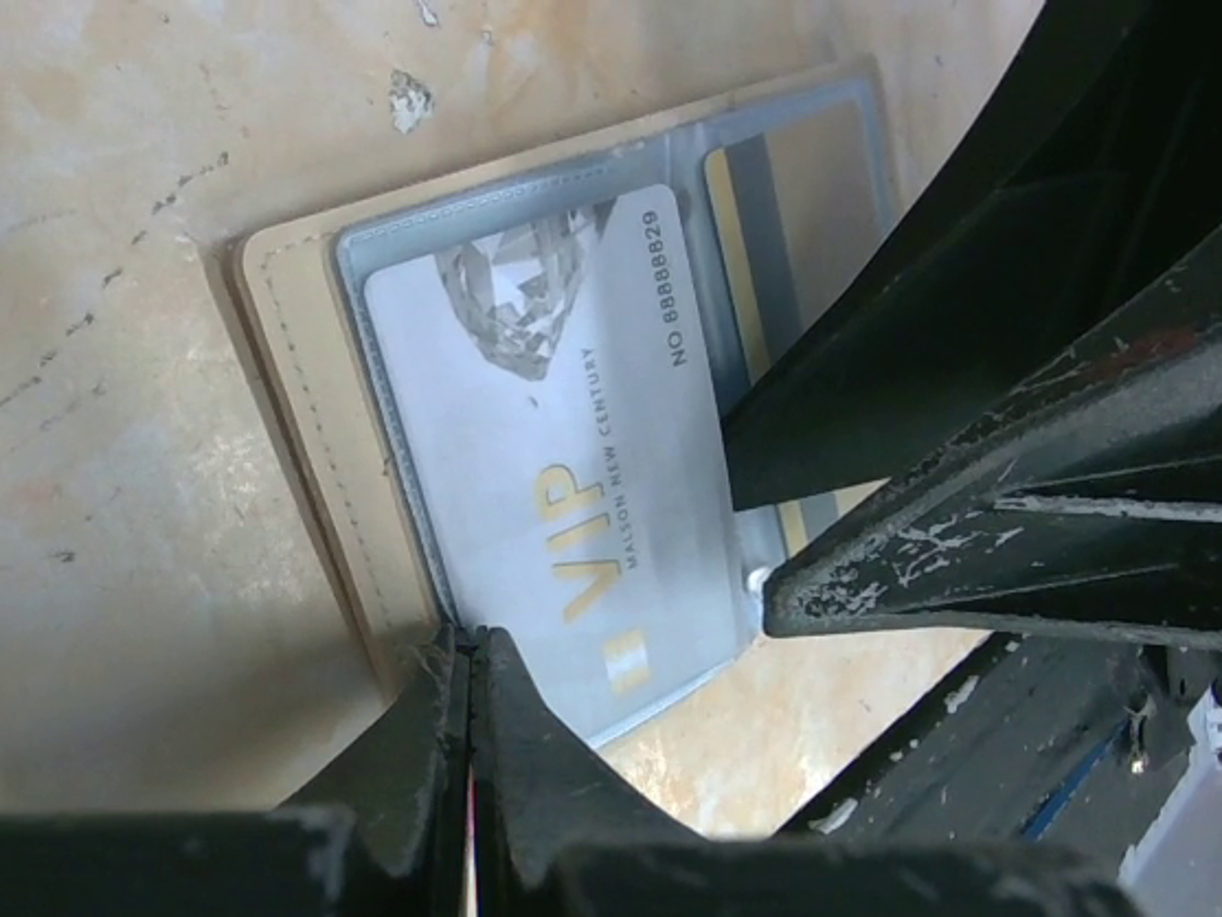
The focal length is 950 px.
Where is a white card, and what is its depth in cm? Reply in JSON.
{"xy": [536, 323], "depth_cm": 14.5}
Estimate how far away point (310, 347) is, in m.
0.132
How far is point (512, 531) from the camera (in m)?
0.149
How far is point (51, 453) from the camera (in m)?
0.116
